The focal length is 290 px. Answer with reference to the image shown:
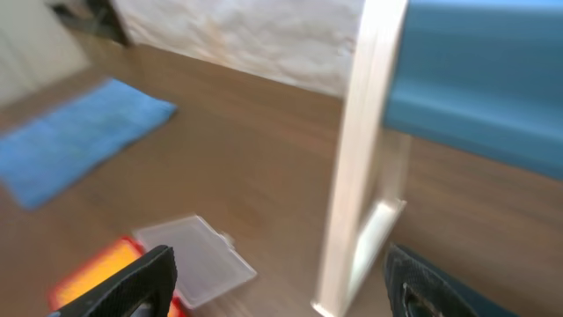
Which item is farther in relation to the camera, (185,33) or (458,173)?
(185,33)

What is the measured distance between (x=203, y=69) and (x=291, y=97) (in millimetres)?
286

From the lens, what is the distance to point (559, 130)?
0.121m

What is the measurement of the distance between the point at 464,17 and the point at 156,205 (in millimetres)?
427

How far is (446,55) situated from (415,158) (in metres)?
0.317

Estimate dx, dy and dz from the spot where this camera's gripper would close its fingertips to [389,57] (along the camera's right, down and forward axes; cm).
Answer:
(5.6, -8.4, 4.9)

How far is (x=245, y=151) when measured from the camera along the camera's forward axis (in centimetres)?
49.0

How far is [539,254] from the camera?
0.306 meters

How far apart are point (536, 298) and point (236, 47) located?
0.651m

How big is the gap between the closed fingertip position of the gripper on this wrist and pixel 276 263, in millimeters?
257

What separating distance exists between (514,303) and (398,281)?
0.904ft

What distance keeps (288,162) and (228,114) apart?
0.624 feet

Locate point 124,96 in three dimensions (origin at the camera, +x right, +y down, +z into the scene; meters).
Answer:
(-0.373, -0.154, 0.688)

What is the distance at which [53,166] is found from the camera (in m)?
0.530

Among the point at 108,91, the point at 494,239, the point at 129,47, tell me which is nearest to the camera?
the point at 494,239

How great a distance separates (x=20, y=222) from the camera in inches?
17.45

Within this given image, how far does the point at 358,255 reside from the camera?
12.33 inches

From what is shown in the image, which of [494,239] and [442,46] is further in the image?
[494,239]

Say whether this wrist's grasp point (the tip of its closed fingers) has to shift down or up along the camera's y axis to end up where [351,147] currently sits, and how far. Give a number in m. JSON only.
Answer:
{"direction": "up", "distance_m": 0.039}

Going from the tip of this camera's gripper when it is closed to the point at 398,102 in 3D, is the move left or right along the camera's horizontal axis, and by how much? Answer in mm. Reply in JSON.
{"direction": "right", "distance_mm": 64}

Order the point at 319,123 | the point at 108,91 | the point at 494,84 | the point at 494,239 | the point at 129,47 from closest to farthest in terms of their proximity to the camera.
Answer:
the point at 494,84, the point at 494,239, the point at 319,123, the point at 108,91, the point at 129,47

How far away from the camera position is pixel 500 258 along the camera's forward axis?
309mm

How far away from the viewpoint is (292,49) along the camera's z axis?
563 mm

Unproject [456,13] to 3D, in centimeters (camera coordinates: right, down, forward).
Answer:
(7.8, -6.5, 12.7)

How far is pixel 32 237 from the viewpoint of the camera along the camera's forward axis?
0.420 meters

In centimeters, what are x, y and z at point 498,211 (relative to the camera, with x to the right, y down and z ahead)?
(26.4, 6.2, 34.7)

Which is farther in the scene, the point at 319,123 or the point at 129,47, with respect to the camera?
the point at 129,47
